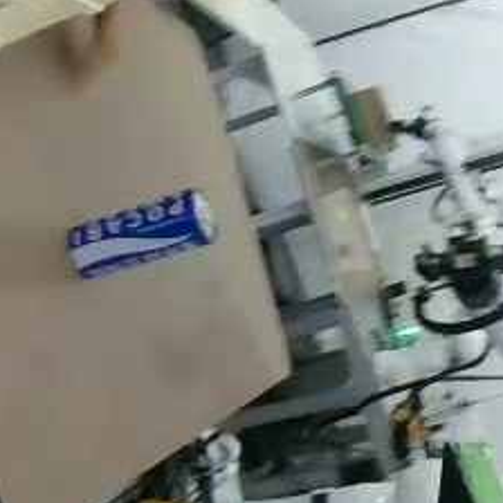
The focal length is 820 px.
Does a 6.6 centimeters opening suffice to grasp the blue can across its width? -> Yep.
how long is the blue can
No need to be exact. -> Somewhere around 13 centimeters.
